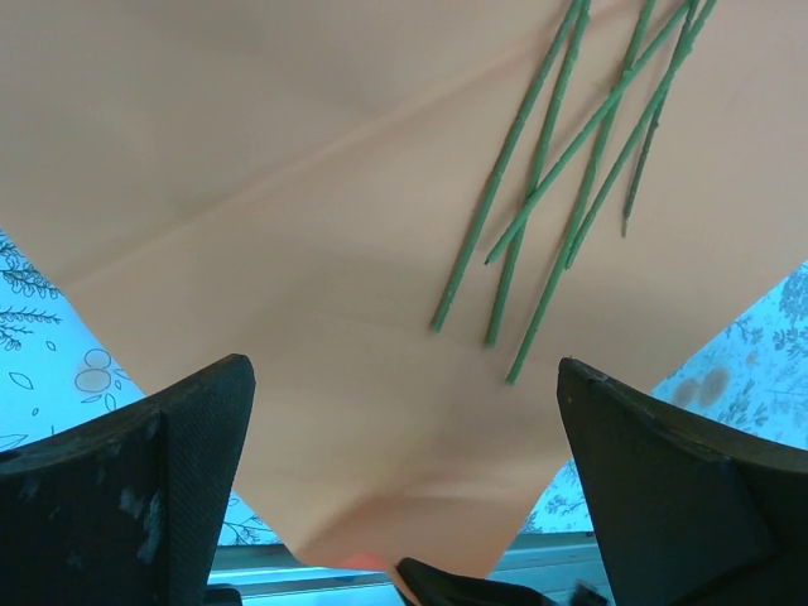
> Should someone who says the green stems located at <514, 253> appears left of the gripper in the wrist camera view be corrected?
yes
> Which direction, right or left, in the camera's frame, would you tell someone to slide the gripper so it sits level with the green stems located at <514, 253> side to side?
right
